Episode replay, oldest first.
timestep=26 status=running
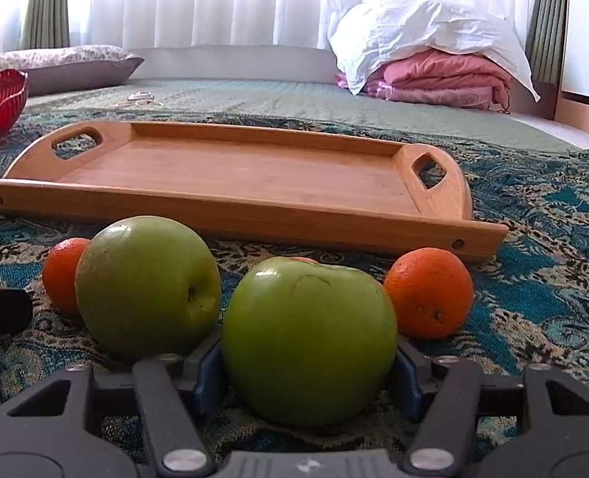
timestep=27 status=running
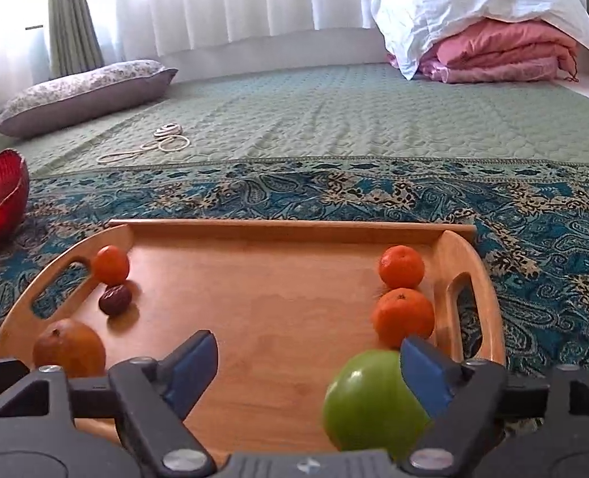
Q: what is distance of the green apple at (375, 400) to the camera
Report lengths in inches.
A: 6.9 inches
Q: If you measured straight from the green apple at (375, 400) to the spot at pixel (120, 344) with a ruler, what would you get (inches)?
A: 8.2 inches
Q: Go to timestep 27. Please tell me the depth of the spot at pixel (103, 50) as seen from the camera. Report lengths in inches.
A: 63.9 inches
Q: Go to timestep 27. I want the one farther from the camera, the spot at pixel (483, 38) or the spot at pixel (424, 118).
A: The spot at pixel (483, 38)
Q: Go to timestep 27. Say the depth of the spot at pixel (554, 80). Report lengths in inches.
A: 42.6 inches
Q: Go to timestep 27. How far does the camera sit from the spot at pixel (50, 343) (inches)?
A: 9.2 inches
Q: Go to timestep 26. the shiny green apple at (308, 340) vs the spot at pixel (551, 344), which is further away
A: The spot at pixel (551, 344)
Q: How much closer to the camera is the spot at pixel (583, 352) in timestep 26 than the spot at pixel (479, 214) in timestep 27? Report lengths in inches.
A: 10.1 inches
